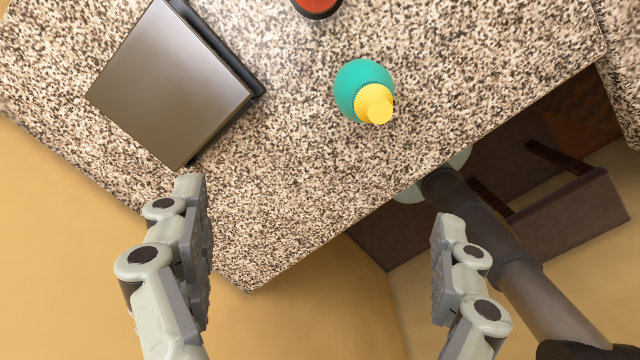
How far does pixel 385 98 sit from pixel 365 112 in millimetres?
31

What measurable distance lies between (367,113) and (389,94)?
6.3cm

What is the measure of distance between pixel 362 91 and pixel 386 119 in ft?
0.20

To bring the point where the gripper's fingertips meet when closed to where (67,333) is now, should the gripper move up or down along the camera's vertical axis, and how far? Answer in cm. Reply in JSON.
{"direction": "down", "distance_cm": 25.4}

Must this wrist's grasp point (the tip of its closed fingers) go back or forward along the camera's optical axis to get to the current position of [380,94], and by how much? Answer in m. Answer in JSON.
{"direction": "forward", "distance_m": 0.213}

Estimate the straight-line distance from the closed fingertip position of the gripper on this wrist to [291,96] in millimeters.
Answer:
489

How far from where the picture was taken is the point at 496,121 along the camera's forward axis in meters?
0.60

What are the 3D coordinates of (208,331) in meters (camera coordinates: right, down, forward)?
(-0.283, 0.385, 0.684)

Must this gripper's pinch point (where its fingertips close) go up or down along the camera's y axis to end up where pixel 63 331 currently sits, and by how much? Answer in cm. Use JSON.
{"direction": "down", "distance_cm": 24.9}

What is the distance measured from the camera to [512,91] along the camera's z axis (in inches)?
22.44

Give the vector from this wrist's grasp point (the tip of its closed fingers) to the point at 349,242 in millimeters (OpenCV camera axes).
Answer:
(197, 399, 1662)

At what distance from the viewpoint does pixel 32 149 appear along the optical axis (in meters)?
0.62

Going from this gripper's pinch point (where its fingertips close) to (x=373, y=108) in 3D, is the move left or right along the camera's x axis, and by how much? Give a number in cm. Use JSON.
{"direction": "right", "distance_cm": 6.6}

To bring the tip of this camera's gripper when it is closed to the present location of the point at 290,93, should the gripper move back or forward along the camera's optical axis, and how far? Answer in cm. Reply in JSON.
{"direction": "forward", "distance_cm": 43.8}

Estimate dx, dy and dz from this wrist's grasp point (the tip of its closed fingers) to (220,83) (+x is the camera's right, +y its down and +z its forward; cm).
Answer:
(-18.9, -20.3, 36.3)

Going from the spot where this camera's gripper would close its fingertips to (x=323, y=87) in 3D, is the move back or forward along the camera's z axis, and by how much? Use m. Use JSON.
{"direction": "forward", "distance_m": 0.431}

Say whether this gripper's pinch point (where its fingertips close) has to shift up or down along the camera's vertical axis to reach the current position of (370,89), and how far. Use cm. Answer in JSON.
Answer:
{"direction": "up", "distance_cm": 14.5}

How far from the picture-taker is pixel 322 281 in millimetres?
1248

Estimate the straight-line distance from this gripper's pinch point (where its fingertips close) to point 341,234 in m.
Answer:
1.68

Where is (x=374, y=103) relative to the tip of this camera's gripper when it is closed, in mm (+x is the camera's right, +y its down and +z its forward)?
(67, -116, 190)
